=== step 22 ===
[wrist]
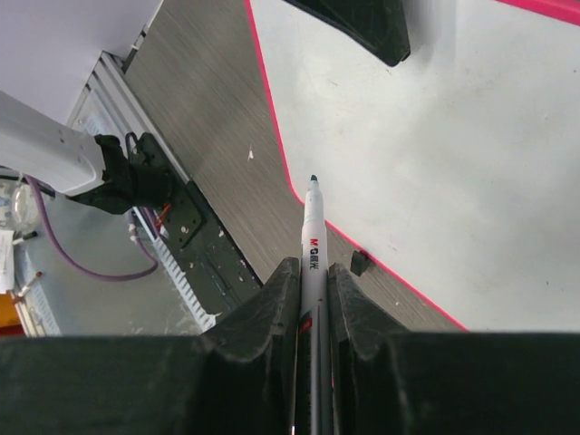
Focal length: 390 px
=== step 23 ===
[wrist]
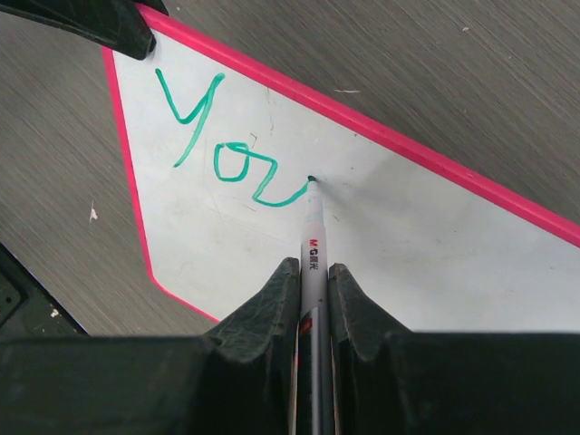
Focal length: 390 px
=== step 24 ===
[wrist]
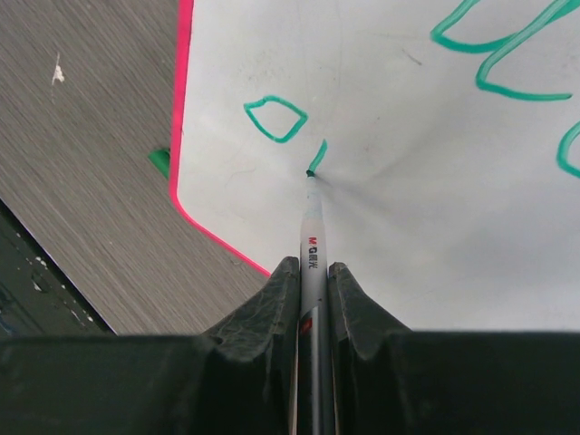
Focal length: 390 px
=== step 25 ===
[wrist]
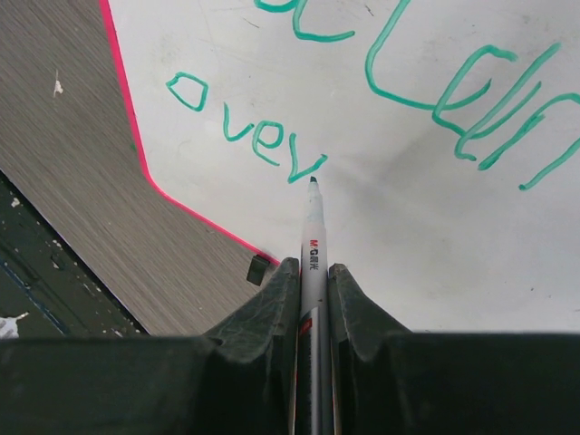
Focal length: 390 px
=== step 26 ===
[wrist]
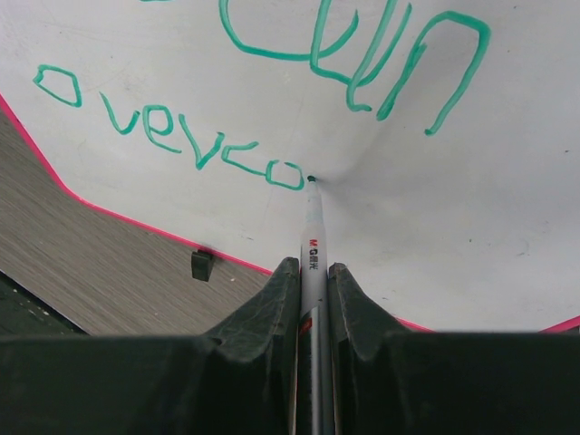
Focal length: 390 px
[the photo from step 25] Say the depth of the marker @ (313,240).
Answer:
Estimated at 15.1cm.
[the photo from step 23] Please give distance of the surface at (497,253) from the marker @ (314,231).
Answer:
8.3cm
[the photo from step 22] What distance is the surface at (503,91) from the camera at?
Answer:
Close to 17.7cm.
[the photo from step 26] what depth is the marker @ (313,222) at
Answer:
Its depth is about 15.9cm.
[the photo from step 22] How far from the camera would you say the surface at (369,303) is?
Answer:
Roughly 9.7cm.
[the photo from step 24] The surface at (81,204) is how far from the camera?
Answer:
Close to 31.4cm.
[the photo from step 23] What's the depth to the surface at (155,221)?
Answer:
Roughly 29.2cm.
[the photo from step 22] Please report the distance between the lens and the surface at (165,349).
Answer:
Depth: 3.4cm.
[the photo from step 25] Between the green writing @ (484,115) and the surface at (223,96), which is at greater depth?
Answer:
the surface at (223,96)
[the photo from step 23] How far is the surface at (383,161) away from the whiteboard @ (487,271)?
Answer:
Somewhere around 7.4cm.
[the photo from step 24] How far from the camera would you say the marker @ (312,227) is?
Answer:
Roughly 15.5cm from the viewpoint.
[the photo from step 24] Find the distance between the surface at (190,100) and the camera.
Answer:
19.1cm, roughly.
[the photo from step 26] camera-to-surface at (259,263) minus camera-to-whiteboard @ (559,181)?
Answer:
The surface at (259,263) is farther by 15.8cm.
